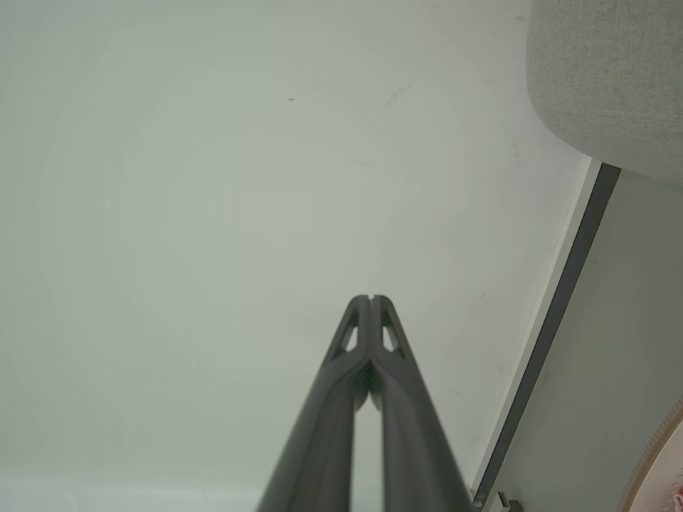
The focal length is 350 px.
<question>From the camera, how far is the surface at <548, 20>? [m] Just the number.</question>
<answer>0.283</answer>
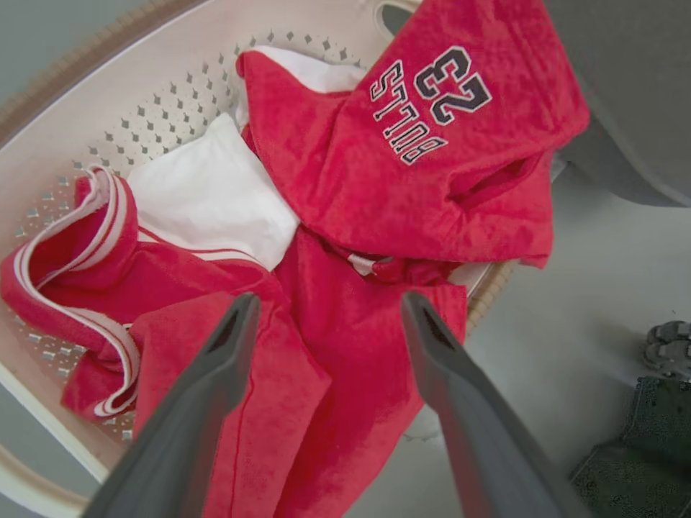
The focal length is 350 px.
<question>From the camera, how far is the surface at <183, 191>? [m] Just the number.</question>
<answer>0.249</answer>
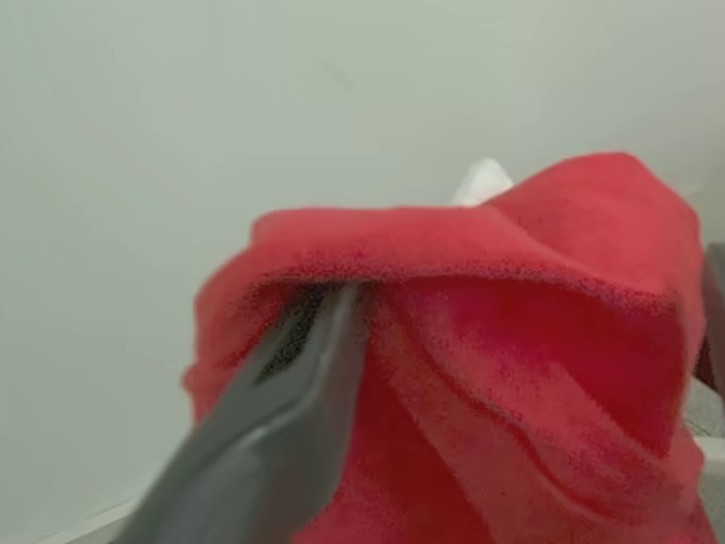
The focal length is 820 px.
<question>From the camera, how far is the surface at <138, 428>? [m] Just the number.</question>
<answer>0.675</answer>
